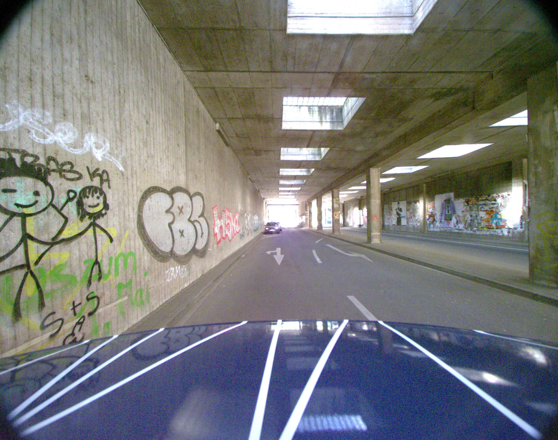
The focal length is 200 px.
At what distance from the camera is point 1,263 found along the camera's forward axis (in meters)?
1.52

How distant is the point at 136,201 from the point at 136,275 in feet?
3.64

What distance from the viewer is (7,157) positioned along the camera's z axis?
61.4 inches

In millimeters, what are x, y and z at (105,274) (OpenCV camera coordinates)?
(-2137, 642, 2396)

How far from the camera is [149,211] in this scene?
3.28 meters

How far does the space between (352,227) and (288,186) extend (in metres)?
18.4

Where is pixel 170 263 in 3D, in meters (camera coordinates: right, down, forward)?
(-2.15, 0.81, 3.84)

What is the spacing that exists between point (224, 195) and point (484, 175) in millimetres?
16228

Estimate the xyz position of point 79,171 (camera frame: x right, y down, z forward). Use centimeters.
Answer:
(-217, -55, 211)

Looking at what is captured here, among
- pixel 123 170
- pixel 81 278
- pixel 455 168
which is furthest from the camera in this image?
pixel 455 168

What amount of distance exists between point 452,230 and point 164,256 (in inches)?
753

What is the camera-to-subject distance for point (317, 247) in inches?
446

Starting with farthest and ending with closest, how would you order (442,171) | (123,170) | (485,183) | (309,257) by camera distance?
(442,171) → (485,183) → (309,257) → (123,170)

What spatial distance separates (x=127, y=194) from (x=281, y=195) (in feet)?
79.3

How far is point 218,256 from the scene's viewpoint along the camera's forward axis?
687 centimetres

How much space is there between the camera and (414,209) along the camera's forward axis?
63.1 ft

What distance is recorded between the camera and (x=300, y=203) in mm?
42132

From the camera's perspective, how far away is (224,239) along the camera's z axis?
770 centimetres

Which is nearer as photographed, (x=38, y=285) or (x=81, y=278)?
(x=38, y=285)

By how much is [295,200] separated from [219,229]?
28.0 meters

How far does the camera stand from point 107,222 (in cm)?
246

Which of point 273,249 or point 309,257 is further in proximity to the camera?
point 273,249

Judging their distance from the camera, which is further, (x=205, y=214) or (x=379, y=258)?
(x=379, y=258)
